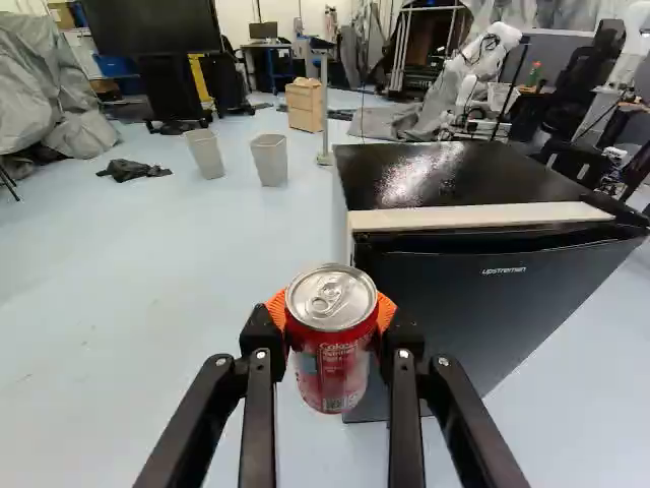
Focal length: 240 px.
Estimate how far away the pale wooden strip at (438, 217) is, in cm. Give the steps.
Actual span ~ 42.4 cm
Endpoints: (349, 221), (601, 210)
Apparent span = sqrt((601 - 349)**2 + (221 - 210)**2) = 252 px
Distance = focal length * actual span / apparent span = 240 * 42.4 / 252 = 40.4 cm
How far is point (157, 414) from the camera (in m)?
0.861
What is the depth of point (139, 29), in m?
2.727
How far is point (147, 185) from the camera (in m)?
2.272
